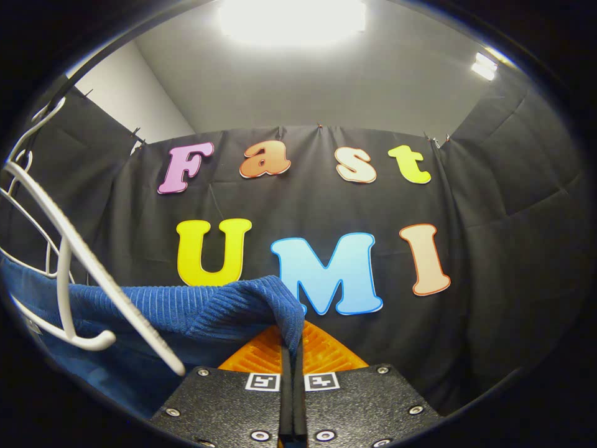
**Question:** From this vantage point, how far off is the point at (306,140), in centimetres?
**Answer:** 86.4

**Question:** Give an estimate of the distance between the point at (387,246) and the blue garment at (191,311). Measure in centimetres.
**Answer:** 64.0

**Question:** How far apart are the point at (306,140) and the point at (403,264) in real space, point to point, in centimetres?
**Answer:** 72.5

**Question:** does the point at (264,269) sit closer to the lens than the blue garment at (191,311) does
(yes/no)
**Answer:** no

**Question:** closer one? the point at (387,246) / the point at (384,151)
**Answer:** point at (387,246)

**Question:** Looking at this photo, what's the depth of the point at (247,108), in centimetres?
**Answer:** 185.7

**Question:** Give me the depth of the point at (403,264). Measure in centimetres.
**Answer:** 59.7

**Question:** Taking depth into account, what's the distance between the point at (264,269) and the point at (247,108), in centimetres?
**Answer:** 211.5

